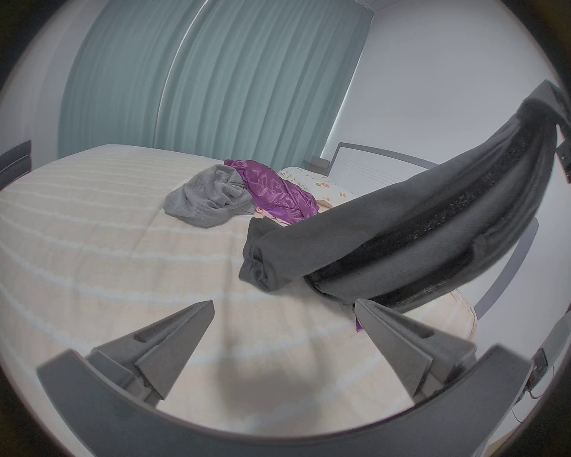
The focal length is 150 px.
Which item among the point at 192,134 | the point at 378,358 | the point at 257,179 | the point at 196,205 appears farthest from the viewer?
the point at 192,134

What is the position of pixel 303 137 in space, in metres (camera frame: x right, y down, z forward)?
(0.199, -0.960, 1.485)

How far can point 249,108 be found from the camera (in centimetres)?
117.1

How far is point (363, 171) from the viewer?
38.75 inches

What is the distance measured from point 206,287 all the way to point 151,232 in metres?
0.167

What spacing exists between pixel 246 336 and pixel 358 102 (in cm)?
174.1

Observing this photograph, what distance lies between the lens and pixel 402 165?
0.710 metres

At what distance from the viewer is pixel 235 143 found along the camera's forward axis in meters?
1.318

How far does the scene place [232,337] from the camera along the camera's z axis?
15.2 cm

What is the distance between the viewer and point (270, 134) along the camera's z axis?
1.355 metres

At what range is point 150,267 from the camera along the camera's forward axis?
18.1 cm

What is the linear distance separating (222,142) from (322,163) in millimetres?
997

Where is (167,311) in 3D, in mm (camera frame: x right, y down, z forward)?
(-142, 101, 144)

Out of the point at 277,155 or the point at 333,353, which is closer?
the point at 333,353

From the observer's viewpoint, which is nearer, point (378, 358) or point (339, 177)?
point (378, 358)

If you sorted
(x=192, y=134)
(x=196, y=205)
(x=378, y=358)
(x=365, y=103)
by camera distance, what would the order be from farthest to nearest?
(x=192, y=134) > (x=365, y=103) > (x=196, y=205) > (x=378, y=358)

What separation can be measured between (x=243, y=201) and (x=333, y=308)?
32.7cm

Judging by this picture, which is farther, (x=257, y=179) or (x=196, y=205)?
(x=257, y=179)

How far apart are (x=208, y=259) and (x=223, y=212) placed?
13.0cm

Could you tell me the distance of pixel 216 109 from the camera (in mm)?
1101

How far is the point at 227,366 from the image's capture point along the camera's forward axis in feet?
0.397

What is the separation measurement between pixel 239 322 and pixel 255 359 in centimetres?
5.1

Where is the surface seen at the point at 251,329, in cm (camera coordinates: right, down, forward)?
(-4.2, 12.5, 16.8)
